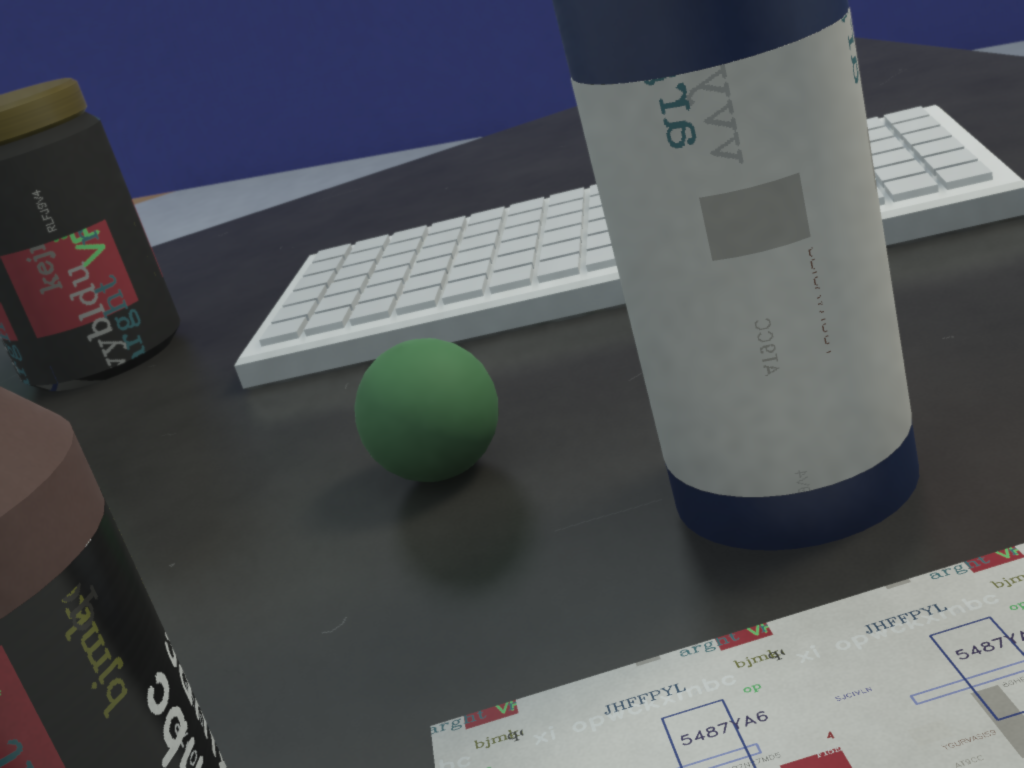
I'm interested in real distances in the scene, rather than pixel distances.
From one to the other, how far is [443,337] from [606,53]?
228mm

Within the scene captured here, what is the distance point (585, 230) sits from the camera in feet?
1.69

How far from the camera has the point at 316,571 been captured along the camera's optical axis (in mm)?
341

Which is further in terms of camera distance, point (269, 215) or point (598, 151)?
point (269, 215)

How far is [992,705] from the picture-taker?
0.23 meters

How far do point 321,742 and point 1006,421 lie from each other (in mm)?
188

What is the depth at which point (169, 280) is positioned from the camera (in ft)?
2.25

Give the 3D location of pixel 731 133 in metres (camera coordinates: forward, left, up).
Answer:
(0.250, -0.045, 0.051)

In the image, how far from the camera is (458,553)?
329mm

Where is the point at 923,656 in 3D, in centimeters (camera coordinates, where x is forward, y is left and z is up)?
(24.4, -8.2, -5.4)

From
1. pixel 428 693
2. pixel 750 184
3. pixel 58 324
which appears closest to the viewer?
pixel 750 184

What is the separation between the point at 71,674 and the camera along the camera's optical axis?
19.2 cm

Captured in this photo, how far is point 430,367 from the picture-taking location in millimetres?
350

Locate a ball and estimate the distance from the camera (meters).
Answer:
[426, 410], 0.346 meters

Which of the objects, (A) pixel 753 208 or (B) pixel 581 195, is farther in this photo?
(B) pixel 581 195

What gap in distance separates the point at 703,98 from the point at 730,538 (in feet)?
0.35

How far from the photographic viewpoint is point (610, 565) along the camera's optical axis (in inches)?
11.97

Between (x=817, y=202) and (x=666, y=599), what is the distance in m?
0.10
